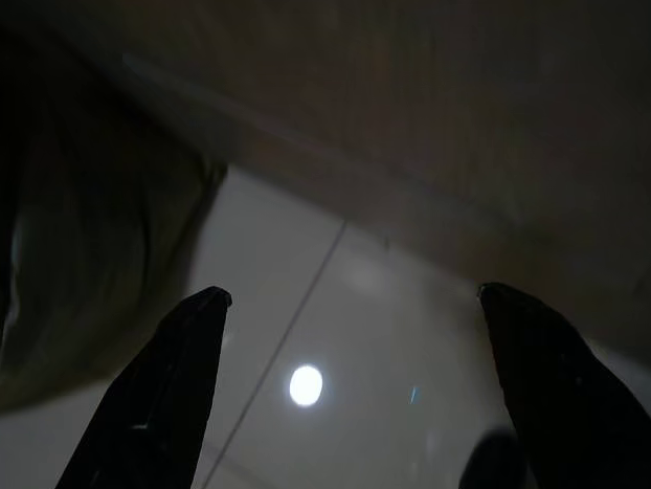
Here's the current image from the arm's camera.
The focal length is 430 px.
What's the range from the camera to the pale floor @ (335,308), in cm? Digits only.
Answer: 65.6
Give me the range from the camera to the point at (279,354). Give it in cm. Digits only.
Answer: 66.7
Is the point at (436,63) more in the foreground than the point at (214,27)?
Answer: yes
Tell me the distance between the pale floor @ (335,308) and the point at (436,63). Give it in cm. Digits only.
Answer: 48.1
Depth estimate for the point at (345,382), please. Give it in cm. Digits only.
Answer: 63.7
